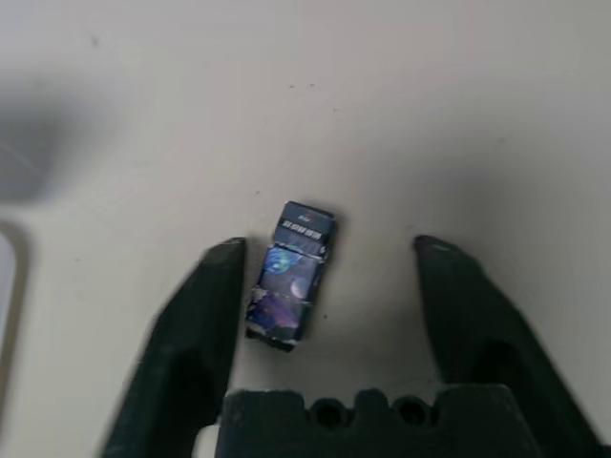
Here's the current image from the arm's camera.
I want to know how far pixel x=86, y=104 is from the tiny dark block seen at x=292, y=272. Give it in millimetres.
~105 mm
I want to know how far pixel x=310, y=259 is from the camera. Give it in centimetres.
~11.2 cm
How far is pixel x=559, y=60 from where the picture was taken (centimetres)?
~12.5 cm
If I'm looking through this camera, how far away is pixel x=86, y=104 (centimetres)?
~14.3 cm
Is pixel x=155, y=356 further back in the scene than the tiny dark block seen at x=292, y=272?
No
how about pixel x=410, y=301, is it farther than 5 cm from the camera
Yes
